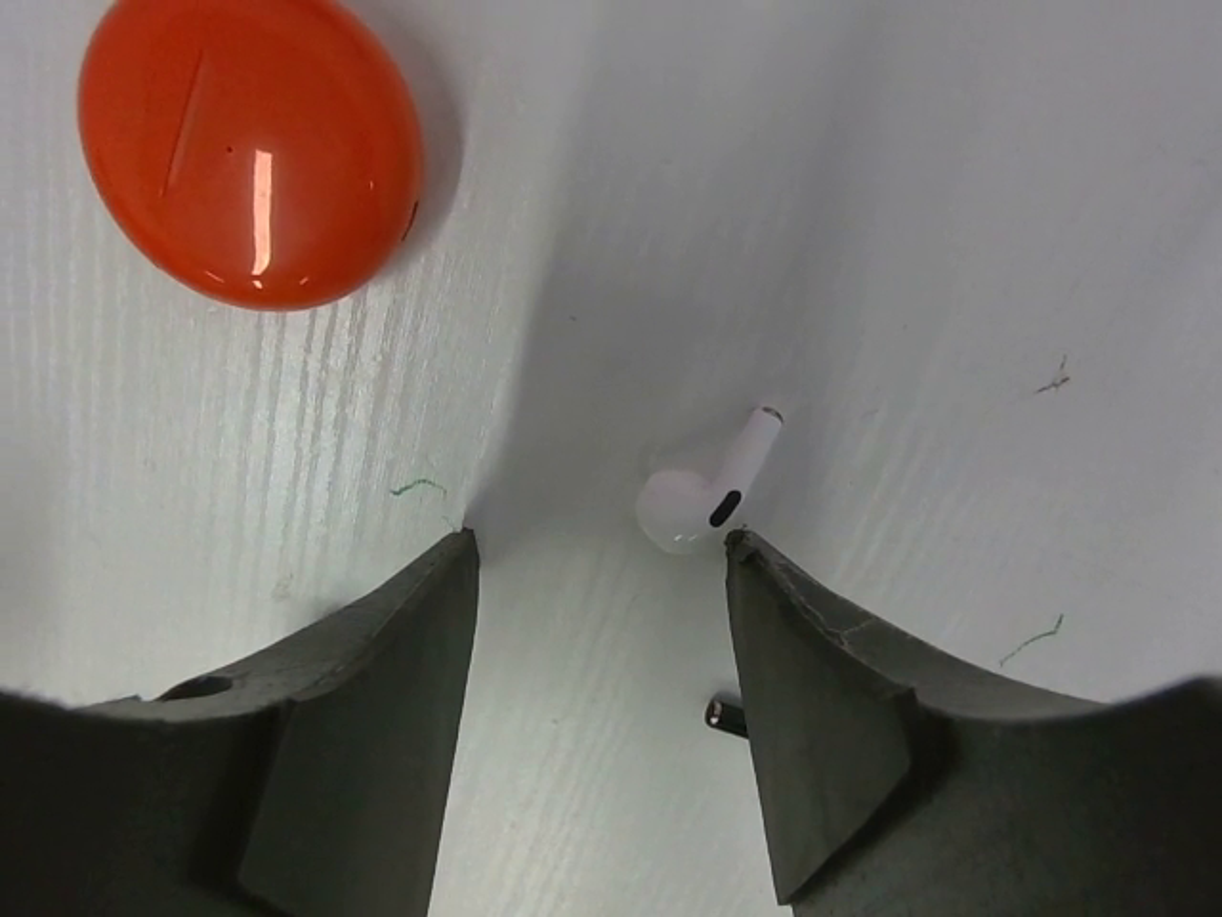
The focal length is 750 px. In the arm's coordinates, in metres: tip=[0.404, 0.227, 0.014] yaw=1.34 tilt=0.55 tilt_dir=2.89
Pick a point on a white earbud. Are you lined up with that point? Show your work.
White earbud: at (684, 511)
Going straight down, the gripper lands at: (601, 540)
Gap right in the image ≈ 0.016 m
Gap up in the image ≈ 0.009 m
Image right, in the arm's axes = (cos(yaw), sin(yaw)) = (cos(1.34), sin(1.34)) = (0.229, 0.973)
Image up, in the arm's axes = (-sin(yaw), cos(yaw)) = (-0.973, 0.229)
Move = gap right × image right + gap up × image up = 0.016 × (0.229, 0.973) + 0.009 × (-0.973, 0.229) = (-0.005, 0.018) m
Goal = tip + move = (0.404, 0.227) + (-0.005, 0.018) = (0.399, 0.245) m
Length of the move = √((-0.005)² + 0.018²) = 0.019 m
Lined up (within 0.02 m)? 0.019 < 0.02, so yes
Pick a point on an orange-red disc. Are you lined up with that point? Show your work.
Orange-red disc: at (252, 128)
Going straight down, the gripper lands at: (601, 540)
Gap right in the image ≈ -0.050 m
Gap up in the image ≈ 0.076 m
Image right, in the arm's axes = (cos(yaw), sin(yaw)) = (cos(1.34), sin(1.34)) = (0.229, 0.973)
Image up, in the arm's axes = (-sin(yaw), cos(yaw)) = (-0.973, 0.229)
Move = gap right × image right + gap up × image up = -0.050 × (0.229, 0.973) + 0.076 × (-0.973, 0.229) = (-0.085, -0.031) m
Goal = tip + move = (0.404, 0.227) + (-0.085, -0.031) = (0.319, 0.196) m
Length of the move = √((-0.085)² + (-0.031)²) = 0.090 m
Lined up (within 0.02 m)? 0.090 ≥ 0.02, so no
